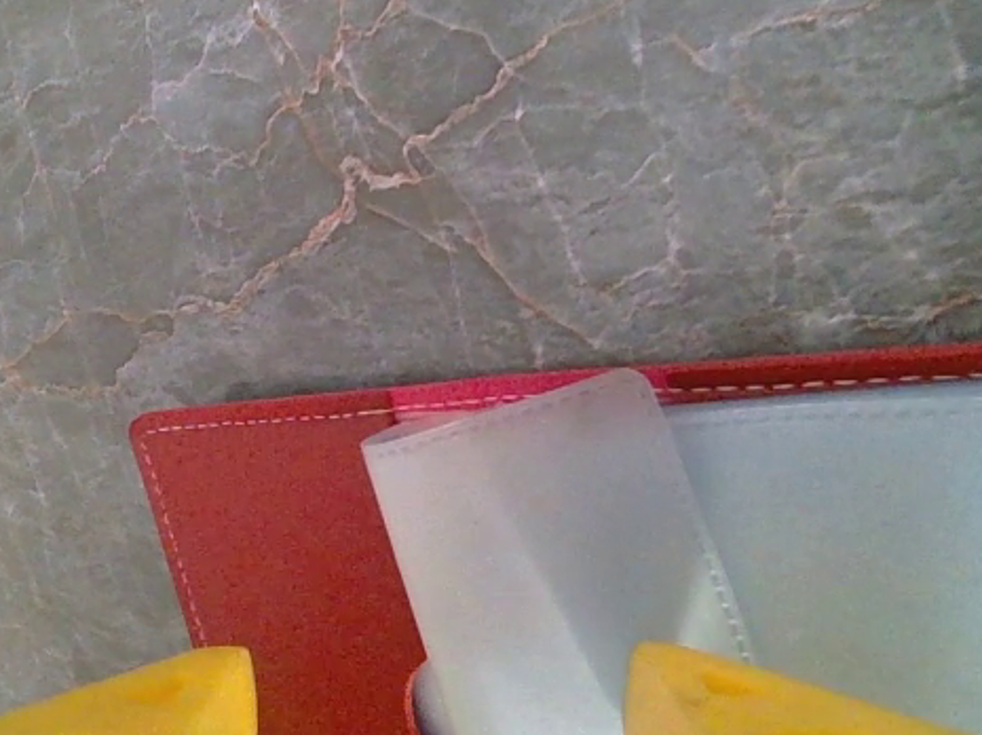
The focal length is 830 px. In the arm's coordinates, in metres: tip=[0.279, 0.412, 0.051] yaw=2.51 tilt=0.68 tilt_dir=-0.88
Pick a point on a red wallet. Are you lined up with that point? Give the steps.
Red wallet: pixel (279, 552)
Spot straight below the gripper: (545, 593)
Offset right in the image: about -0.056 m
Offset up in the image: about -0.014 m (as if seen from straight overhead; perspective puts the point's pixel above the landing spot)
Image right, in the arm's axes = (cos(yaw), sin(yaw)) = (cos(2.51), sin(2.51)) = (-0.807, 0.590)
Image up, in the arm's axes = (-sin(yaw), cos(yaw)) = (-0.590, -0.807)
Move = offset right * image right + offset up * image up = -0.056 * (-0.807, 0.590) + (-0.014) * (-0.590, -0.807) = (0.053, -0.022) m
New position = tip + move = (0.279, 0.412) + (0.053, -0.022) = (0.332, 0.390) m
Distance to move = sqrt(0.053^2 + (-0.022)^2) = 0.057 m
Lined up (within 0.02 m)? 0.057 >= 0.02, so no
